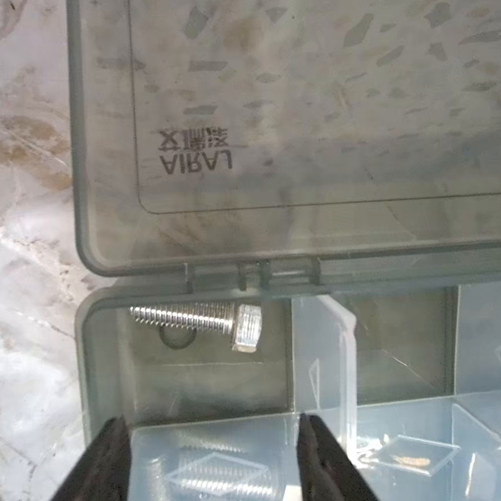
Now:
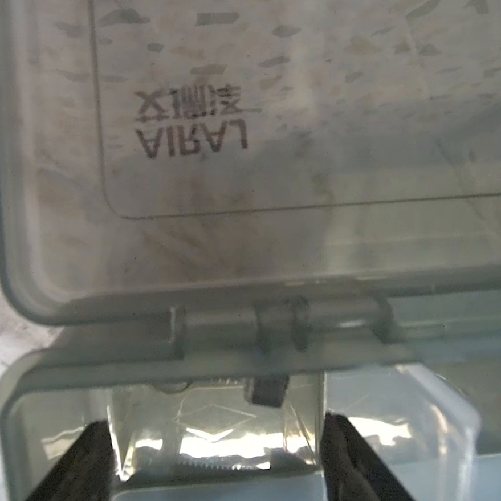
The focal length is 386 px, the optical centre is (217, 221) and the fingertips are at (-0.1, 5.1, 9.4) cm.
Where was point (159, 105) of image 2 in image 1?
[175, 140]
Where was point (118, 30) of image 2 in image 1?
[148, 91]
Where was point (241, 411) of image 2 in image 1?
[228, 363]
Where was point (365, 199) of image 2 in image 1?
[314, 202]
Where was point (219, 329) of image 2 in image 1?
[214, 276]
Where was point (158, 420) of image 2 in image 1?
[167, 371]
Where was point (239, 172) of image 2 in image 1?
[227, 186]
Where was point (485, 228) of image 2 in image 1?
[400, 227]
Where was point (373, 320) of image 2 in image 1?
[308, 271]
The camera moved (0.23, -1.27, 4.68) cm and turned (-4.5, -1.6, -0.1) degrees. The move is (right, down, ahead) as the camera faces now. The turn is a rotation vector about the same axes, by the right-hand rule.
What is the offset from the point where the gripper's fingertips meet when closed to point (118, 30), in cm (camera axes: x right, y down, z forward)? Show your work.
Same point in image 1: (148, 91)
Lens distortion: small
Corrected for the turn = (148, 91) rotated by (4.5, 1.6, 0.1) degrees = (157, 57)
Shift in x = 157 - 118 = 39 px
Pixels from centre = 157 - 217 = -60 px
Depth = (focal length * move right - pixels from centre * move ahead) / shift = (386 * 0.23 - (-60) * 4.68) / 39 = (88.78 - (-280.8)) / 39 = 369.58 / 39 = 9.5 cm
Right of the camera ≈ -2.4 cm
Down from the camera ≈ -4.4 cm
Offset = (right, down, depth) - fingertips = (-2.4, -4.4, 9.5) - (-0.1, 5.1, 9.4) = (-2.3, -9.5, 0.1) cm
Between the fingers? no
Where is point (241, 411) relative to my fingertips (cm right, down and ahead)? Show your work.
Same point in image 1: (228, 363)
Lens distortion: small
Corrected for the turn = (228, 363) rotated by (4.5, 1.6, 0.1) degrees = (238, 330)
Shift in y = 330 - 411 = -81 px
Pixels from centre = 330 - 221 = 109 px
Depth = (focal length * move down - pixels from centre * move ahead) / shift = (386 * (-1.27) - 109 * 4.68) / (-81) = (-490.22 - 510.12) / (-81) = -1000.34 / (-81) = 12.3 cm
Right of the camera ≈ 0.8 cm
Down from the camera ≈ 5.6 cm
Offset = (right, down, depth) - fingertips = (0.8, 5.6, 12.3) - (-0.1, 5.1, 9.4) = (0.9, 0.5, 2.9) cm
Between the fingers? no
